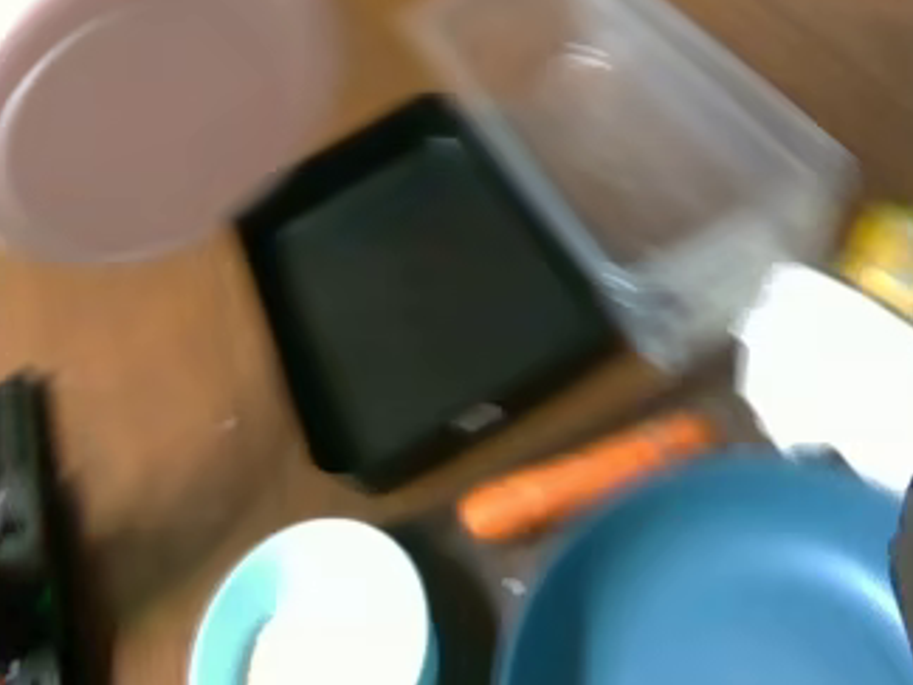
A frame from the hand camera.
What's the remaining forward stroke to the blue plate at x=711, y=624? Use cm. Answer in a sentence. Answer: Along the tool axis, the blue plate at x=711, y=624 sits beyond the tool tip by 22.5 cm.
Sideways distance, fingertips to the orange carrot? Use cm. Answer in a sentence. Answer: I need to move sideways to line up with the orange carrot, and the move is 4.8 cm to the right.
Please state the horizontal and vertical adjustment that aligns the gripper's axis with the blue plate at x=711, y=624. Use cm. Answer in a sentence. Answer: The sideways and vertical offset from the gripper's axis to the blue plate at x=711, y=624 is 11.6 cm to the right and 26.1 cm down.
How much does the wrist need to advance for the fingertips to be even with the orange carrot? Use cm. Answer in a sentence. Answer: Ignoring sideways offset, the orange carrot is ahead of the fingertips along the gripper's pointing direction by 28.6 cm.
